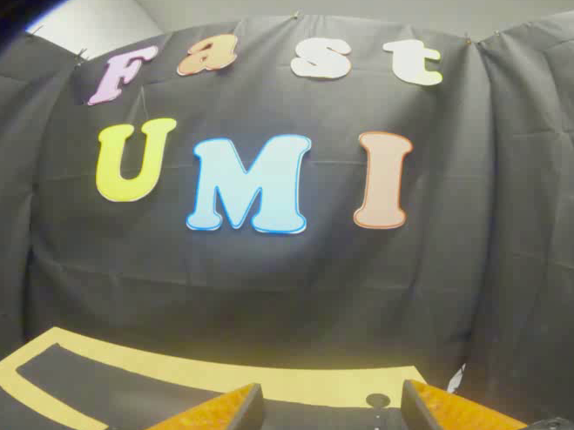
How far back from the lens is the surface at (420, 274)?

27.6 inches.

Which one is more distant from the lens: the surface at (272, 82) or the spot at (314, 384)?

The surface at (272, 82).

is the surface at (543, 396) behind the surface at (279, 293) depth-wise
True or false?

False.

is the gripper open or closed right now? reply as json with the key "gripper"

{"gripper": "open"}

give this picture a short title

colourful fast umi letters

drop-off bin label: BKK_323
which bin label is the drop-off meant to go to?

BKK_323

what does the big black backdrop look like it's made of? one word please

fabric

Let me check the distance from the spot at (314, 384) to the surface at (368, 114).

32.1 inches.

